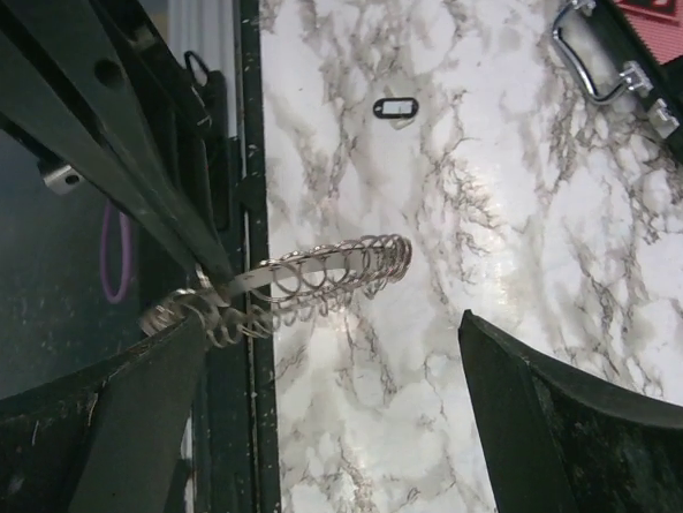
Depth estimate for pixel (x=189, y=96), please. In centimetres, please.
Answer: I'd say 20.4 cm.
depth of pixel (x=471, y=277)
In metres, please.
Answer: 0.415 m, roughly.
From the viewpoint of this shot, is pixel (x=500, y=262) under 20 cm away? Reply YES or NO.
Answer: NO
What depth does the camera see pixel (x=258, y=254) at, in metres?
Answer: The depth is 0.482 m.
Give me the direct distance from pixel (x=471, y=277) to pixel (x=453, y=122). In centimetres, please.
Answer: Roughly 15.8 cm.
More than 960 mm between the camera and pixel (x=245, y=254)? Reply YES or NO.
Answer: NO
